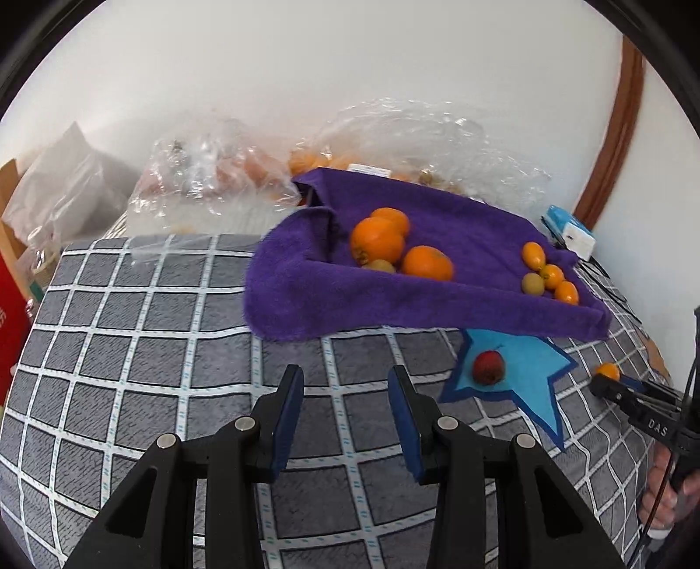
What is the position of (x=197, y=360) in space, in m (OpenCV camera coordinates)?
(-0.086, 0.034, 0.136)

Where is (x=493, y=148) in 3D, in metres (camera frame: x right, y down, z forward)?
(0.263, -0.279, 0.373)

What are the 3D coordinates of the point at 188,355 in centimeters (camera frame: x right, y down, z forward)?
(-9.4, 3.1, 13.7)

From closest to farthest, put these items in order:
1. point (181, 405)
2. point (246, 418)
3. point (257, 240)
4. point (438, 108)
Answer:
1. point (246, 418)
2. point (181, 405)
3. point (257, 240)
4. point (438, 108)

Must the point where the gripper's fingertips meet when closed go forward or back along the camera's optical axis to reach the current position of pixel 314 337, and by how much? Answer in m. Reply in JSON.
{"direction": "forward", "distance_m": 0.033}

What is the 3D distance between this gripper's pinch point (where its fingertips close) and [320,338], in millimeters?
40

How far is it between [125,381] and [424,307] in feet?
0.636

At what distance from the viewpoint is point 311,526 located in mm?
87

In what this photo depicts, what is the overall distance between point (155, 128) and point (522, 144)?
2.307ft

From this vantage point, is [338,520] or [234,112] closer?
[338,520]

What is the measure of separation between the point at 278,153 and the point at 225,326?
34.3 centimetres

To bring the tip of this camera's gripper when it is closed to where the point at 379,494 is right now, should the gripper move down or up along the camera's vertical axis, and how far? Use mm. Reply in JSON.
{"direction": "down", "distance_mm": 56}

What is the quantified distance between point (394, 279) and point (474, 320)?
75 millimetres

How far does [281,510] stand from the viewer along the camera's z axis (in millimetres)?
90

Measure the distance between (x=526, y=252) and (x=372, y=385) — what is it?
28.1 centimetres

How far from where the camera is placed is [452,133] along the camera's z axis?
36.8cm

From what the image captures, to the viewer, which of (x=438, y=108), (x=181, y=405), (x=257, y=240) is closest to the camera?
(x=181, y=405)

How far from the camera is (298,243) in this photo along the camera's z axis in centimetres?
16.3

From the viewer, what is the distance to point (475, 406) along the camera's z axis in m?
0.146

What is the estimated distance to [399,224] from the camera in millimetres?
237

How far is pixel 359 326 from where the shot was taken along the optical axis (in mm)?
175

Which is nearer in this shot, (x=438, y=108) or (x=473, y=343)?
(x=473, y=343)

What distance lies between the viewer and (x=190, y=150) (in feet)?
0.750

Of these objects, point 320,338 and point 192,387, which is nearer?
point 192,387

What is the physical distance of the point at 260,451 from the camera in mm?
68

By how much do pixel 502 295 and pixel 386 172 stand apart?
0.242 meters

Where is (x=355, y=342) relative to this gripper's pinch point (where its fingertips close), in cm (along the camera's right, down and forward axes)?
(0.5, -1.0, 3.8)
